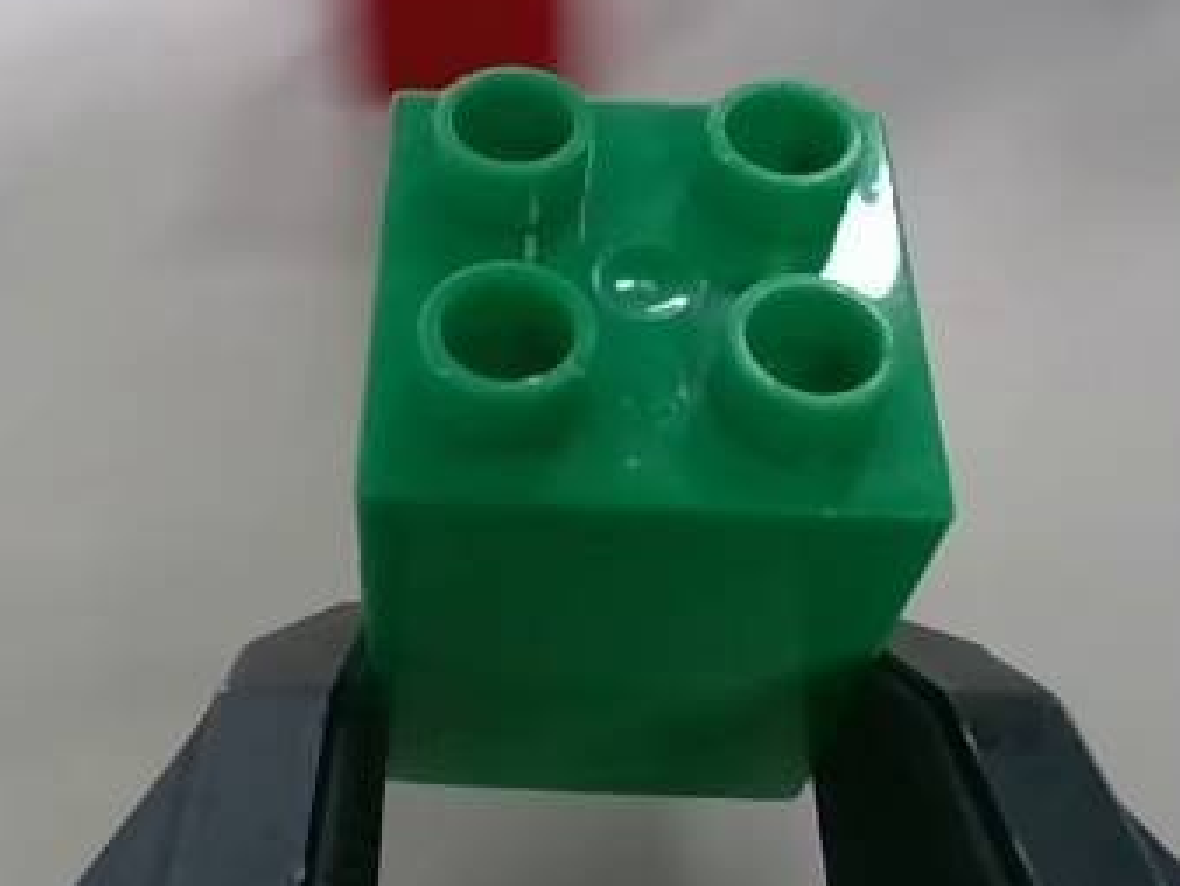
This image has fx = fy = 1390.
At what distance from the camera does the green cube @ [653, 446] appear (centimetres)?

7.8

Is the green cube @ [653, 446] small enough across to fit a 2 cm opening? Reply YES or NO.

NO

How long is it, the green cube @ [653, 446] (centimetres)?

4.7

